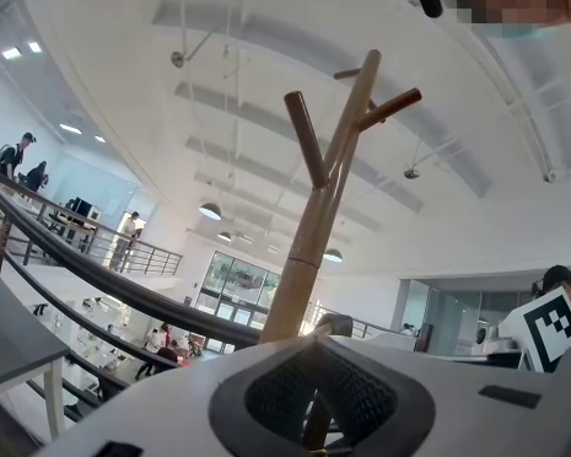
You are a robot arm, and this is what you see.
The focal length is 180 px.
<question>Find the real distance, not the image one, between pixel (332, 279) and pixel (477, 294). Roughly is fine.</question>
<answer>around 4.1 metres</answer>
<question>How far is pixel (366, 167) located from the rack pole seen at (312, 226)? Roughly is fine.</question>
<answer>around 3.6 metres</answer>
